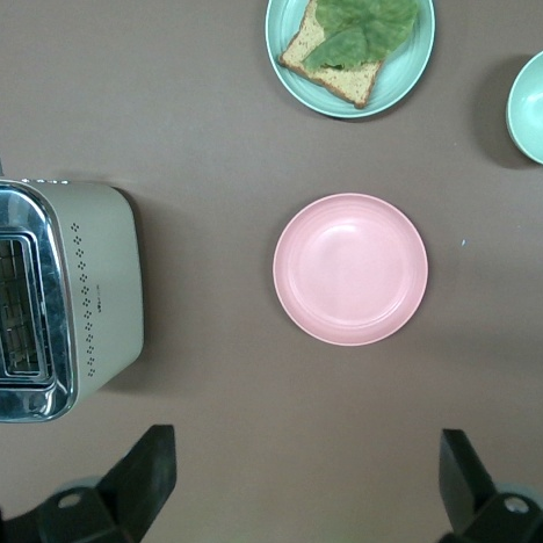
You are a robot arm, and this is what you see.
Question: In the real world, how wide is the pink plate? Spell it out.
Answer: twenty centimetres

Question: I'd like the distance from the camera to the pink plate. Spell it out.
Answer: sixty centimetres

